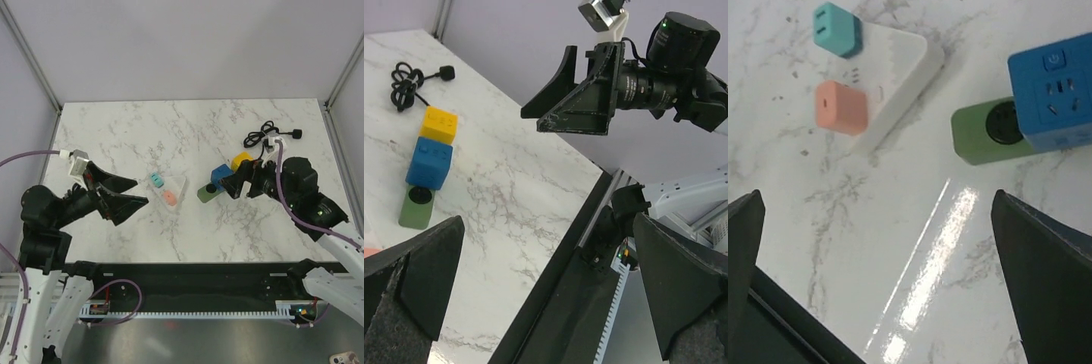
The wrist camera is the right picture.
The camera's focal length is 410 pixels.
estimated width of the teal plug seen at 834,28: 5.3 cm
depth of the teal plug seen at 834,28: 38.5 cm
